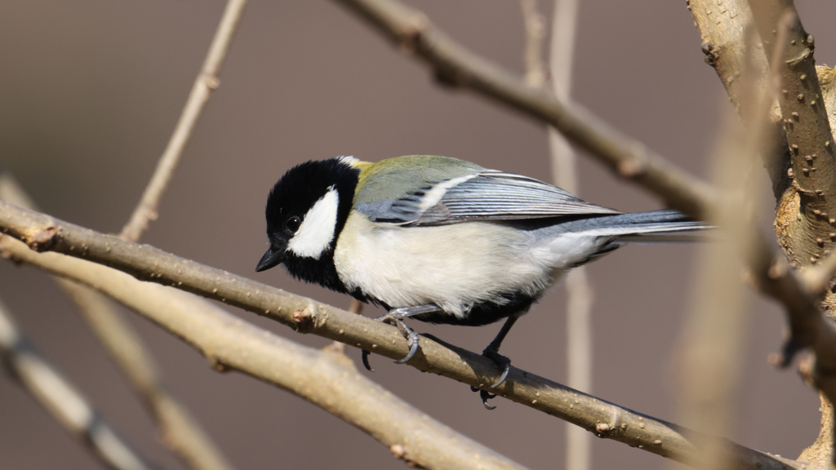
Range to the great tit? Roughly 28.4 cm from the viewpoint.
